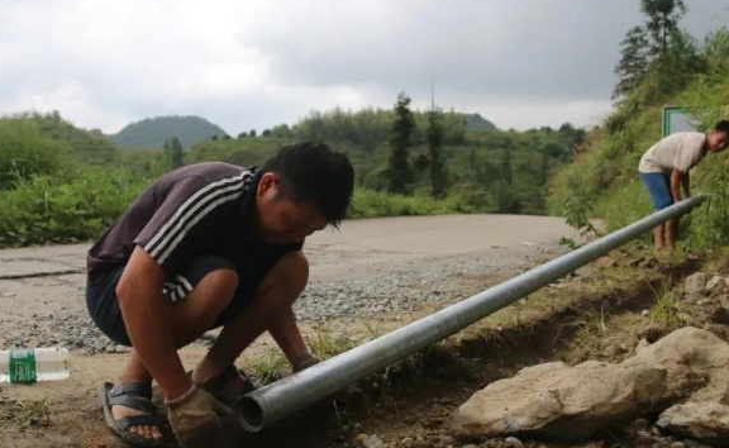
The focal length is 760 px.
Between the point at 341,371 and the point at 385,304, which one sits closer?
the point at 341,371

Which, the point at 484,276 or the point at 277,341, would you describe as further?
the point at 484,276

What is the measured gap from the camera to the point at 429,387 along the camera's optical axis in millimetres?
2839

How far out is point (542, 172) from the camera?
32699 mm

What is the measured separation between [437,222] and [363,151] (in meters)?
21.9

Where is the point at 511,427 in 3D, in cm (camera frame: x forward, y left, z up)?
(211, -41, -56)

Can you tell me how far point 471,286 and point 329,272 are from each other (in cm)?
137

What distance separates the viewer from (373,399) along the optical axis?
8.78 feet

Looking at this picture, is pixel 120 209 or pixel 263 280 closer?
pixel 263 280

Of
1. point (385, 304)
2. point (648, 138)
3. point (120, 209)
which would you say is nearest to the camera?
point (385, 304)

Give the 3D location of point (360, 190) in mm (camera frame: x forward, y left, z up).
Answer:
(13441, 79, 592)

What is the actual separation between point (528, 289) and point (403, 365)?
73cm

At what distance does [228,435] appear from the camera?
2227mm

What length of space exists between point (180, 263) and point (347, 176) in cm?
50

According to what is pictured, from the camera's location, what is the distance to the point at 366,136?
34695 millimetres

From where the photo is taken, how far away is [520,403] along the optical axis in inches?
86.3

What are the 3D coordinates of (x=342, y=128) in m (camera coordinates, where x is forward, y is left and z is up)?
(34.65, 1.01, 4.35)

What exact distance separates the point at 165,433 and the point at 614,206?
823 centimetres

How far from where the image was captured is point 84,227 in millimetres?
7203

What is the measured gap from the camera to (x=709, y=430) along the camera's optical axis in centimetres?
206

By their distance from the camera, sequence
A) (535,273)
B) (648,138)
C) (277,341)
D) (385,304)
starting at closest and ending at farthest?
(277,341), (535,273), (385,304), (648,138)

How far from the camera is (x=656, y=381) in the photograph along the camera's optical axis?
2.24 meters

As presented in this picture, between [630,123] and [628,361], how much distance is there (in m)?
13.4
